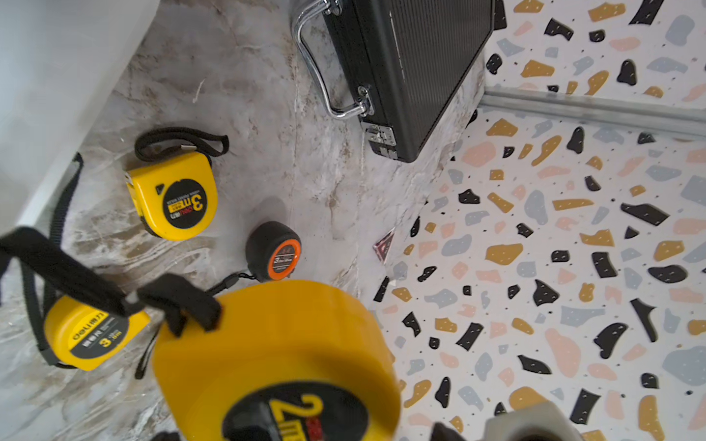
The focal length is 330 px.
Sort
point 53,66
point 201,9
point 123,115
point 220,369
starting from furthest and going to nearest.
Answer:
1. point 201,9
2. point 123,115
3. point 53,66
4. point 220,369

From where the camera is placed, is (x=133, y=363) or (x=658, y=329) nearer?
(x=133, y=363)

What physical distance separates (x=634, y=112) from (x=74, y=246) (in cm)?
84.5

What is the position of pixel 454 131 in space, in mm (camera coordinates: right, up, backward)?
(183, 150, -670)

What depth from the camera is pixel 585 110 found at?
0.703m

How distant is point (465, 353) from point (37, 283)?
0.632 metres

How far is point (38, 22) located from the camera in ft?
0.525

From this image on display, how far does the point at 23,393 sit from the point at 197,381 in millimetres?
245

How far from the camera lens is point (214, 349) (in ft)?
0.232

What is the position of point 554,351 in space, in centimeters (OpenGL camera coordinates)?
(33.5, -21.1, -59.1)

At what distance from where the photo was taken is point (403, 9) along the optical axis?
0.307 meters

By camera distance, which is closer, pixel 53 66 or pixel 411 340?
pixel 53 66

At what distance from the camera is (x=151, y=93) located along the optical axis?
21.6cm

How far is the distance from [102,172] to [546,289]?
0.676 m

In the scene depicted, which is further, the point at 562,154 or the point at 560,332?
the point at 562,154

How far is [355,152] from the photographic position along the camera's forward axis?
0.433 m

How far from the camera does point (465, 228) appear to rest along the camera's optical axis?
71.0 cm

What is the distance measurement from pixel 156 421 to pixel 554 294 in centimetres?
64.1

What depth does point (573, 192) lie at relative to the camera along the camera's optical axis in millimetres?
674

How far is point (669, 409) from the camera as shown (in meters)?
0.528

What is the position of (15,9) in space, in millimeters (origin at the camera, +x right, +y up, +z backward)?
(-165, 97, -152)

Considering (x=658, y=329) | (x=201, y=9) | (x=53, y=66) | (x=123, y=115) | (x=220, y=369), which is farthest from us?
(x=658, y=329)

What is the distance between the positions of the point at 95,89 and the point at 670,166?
0.817 metres
